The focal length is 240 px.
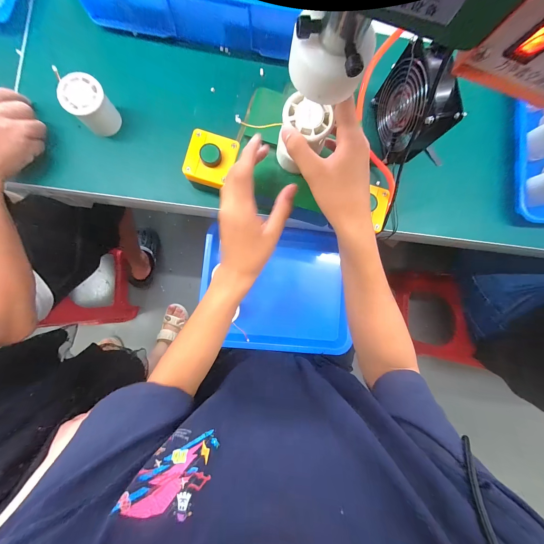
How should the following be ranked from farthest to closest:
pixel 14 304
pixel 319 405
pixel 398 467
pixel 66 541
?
pixel 14 304 → pixel 319 405 → pixel 398 467 → pixel 66 541

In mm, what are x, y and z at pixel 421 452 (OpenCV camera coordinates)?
(141, 170, 226)

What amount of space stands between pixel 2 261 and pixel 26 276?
0.139 feet

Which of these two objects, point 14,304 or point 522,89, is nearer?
point 522,89

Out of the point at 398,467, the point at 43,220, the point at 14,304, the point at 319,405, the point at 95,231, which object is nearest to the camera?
the point at 398,467

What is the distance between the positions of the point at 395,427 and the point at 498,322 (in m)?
0.561

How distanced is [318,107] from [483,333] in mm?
745

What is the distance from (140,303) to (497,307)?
1.228m

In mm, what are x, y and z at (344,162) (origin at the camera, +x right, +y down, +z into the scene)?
(74, -112, 245)

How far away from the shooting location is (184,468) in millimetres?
236

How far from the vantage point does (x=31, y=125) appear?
0.339m

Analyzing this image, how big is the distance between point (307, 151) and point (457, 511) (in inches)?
12.82

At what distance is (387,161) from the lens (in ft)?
1.314

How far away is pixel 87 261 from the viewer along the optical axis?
654 millimetres

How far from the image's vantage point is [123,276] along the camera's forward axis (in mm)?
931

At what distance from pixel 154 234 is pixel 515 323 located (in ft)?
3.940

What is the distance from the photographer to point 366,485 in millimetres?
216

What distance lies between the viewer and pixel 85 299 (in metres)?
1.009

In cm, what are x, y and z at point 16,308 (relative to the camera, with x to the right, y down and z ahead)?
(-40.2, 5.8, 37.7)

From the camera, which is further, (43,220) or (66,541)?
(43,220)

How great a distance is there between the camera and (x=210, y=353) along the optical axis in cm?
36.2

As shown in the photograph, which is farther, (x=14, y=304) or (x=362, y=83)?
(x=14, y=304)

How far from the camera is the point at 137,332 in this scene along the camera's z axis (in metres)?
1.115
